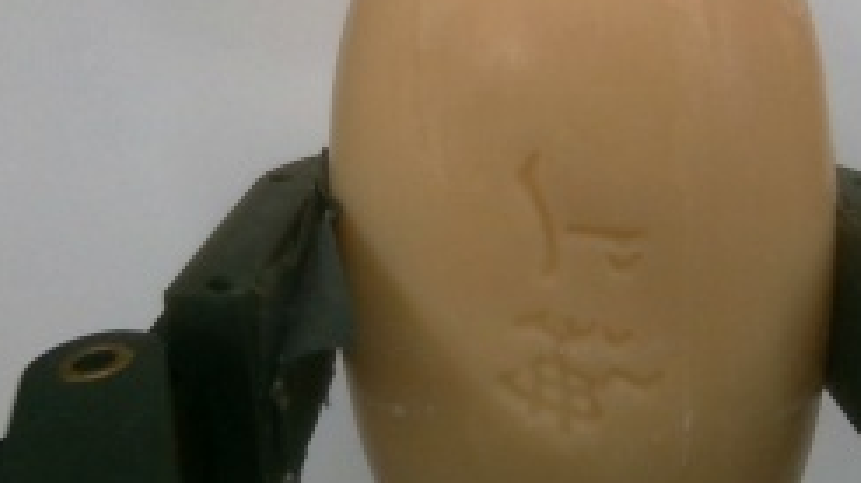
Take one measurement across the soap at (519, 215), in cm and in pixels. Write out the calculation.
True size ≈ 5.4 cm
Edges: (344, 215), (831, 215)
Size in the image = 831 − 344 = 487 px
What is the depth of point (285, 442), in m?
0.075
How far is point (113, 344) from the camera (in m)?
0.068
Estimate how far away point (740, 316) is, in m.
0.078
